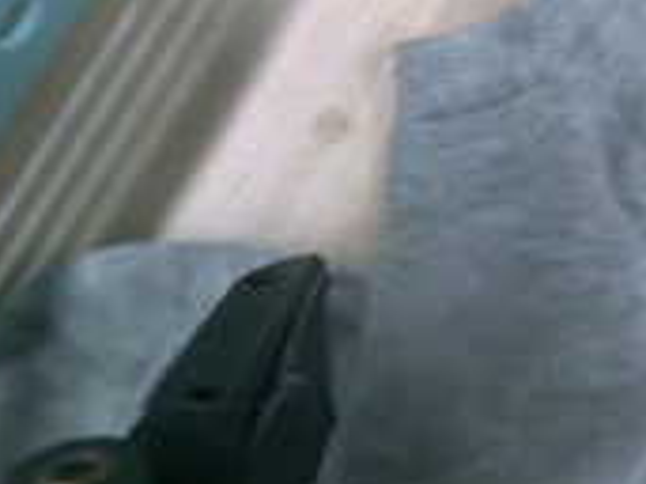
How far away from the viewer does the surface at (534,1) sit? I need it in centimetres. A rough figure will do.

14

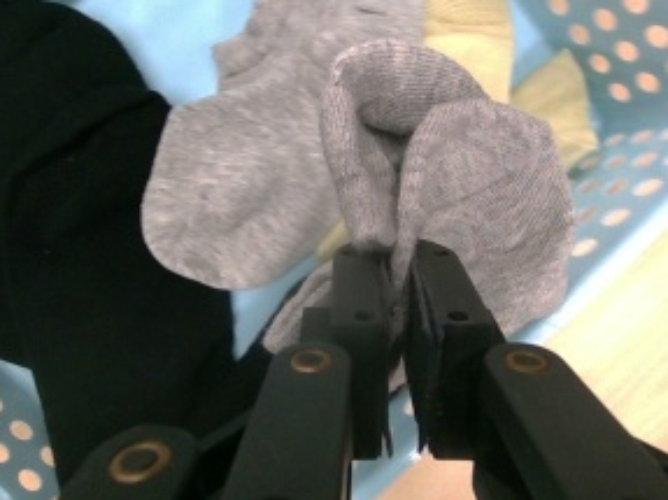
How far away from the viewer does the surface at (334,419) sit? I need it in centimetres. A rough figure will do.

6

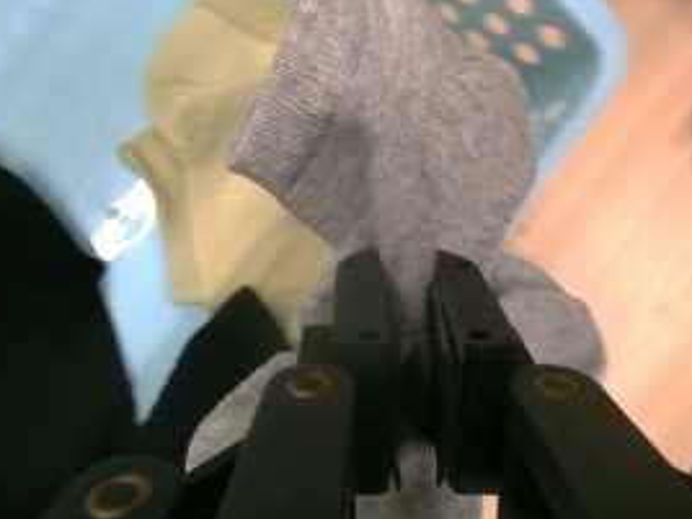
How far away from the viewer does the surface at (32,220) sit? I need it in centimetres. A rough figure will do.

21

